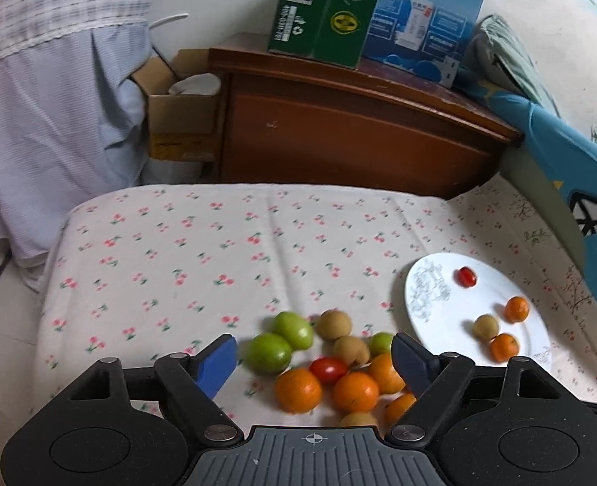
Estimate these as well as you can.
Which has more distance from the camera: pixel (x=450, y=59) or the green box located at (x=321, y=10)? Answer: pixel (x=450, y=59)
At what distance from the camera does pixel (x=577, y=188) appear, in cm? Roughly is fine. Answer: about 31 cm
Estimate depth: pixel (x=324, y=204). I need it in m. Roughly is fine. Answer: about 0.41 m
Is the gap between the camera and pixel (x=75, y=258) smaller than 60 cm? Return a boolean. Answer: true
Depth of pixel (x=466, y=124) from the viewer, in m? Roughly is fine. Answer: about 0.40 m
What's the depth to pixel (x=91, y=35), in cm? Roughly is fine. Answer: about 34 cm
